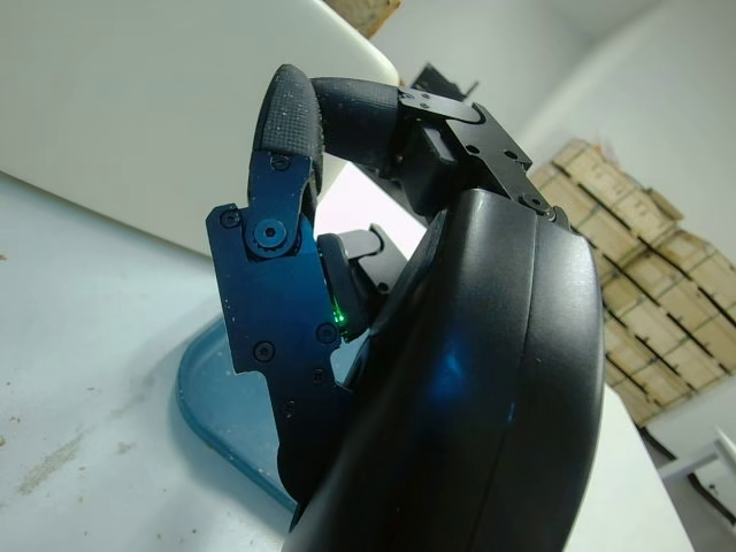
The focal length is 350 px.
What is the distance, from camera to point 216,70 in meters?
0.169

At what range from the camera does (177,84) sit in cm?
17.0

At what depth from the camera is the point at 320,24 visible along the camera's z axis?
6.46 inches

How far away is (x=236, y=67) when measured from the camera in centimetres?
17.0

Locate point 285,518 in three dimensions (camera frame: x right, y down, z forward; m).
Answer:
(-0.034, 0.114, 0.160)

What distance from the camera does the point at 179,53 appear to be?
162 millimetres

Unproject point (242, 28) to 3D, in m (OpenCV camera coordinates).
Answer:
(-0.054, -0.113, 0.160)

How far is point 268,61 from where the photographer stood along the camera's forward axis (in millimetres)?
171

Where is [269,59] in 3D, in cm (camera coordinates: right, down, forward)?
(-4.4, -10.4, 17.0)

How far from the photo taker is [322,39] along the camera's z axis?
0.551ft

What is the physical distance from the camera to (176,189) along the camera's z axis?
204 millimetres

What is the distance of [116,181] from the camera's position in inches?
7.68
